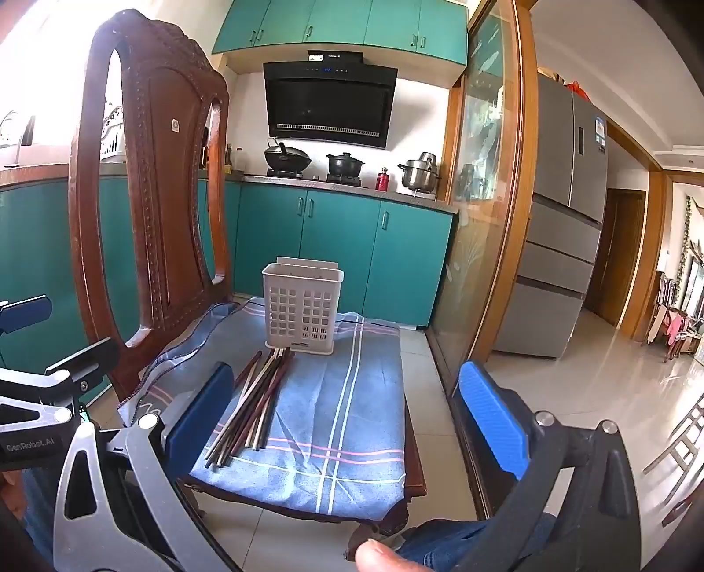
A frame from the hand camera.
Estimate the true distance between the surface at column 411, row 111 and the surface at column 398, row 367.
2.028m.
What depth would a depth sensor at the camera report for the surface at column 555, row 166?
1.140m.
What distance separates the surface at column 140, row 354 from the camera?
0.291m.
